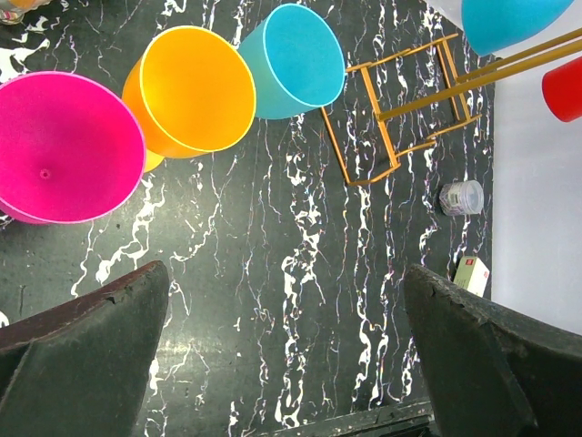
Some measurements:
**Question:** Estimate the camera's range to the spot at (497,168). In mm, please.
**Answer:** The spot at (497,168) sits about 865 millimeters away.

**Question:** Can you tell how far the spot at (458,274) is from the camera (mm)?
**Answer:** 723 millimeters from the camera.

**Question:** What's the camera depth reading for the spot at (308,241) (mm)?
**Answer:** Roughly 524 millimeters from the viewpoint.

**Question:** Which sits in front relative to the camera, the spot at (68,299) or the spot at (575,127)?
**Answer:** It looks like the spot at (68,299) is nearer.

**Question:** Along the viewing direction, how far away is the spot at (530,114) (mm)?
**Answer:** It's roughly 841 millimeters from the lens.

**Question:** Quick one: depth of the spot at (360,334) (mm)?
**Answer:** The camera is 574 millimeters from the spot at (360,334).

